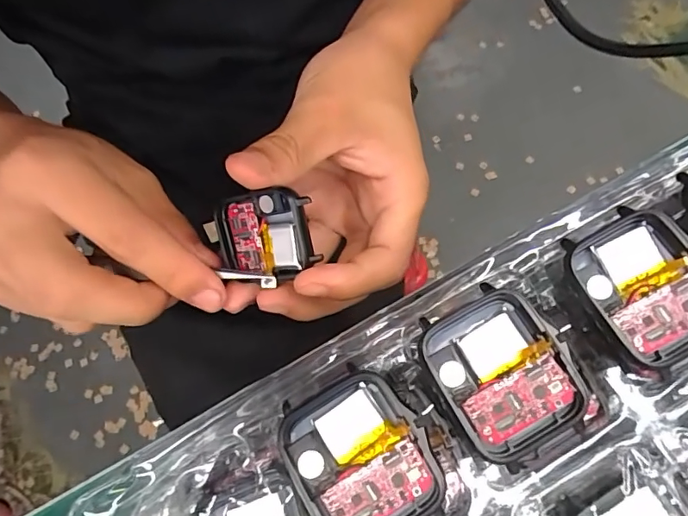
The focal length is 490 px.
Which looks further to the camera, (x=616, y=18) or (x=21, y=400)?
(x=616, y=18)

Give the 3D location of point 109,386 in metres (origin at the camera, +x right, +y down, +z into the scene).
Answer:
(-0.484, 0.265, 1.006)

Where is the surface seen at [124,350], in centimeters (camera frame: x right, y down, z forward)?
(-46.6, 19.7, 103.5)

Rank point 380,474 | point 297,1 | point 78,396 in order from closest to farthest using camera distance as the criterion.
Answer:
1. point 380,474
2. point 297,1
3. point 78,396

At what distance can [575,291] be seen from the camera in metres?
0.15

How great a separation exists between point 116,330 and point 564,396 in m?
1.06

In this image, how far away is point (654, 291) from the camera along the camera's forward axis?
5.88 inches

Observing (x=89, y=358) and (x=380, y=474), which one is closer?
(x=380, y=474)

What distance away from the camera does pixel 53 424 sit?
3.265 ft

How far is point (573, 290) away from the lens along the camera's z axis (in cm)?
15.5

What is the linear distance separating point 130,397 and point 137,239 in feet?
3.03

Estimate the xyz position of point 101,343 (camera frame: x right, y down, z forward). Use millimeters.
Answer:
(-520, 184, 1044)

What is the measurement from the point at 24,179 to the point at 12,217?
1.4 cm

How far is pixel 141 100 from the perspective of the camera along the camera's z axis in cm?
38.1

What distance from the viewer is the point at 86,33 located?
0.34 meters

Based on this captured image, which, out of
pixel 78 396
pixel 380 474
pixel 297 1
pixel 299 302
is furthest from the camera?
pixel 78 396

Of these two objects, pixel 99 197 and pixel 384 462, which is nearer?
pixel 384 462

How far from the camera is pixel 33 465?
3.221ft

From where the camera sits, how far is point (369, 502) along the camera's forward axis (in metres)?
0.14

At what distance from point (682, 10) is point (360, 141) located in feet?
4.21

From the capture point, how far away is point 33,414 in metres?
1.02

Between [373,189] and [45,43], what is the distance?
1.028ft

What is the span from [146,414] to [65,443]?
0.583ft
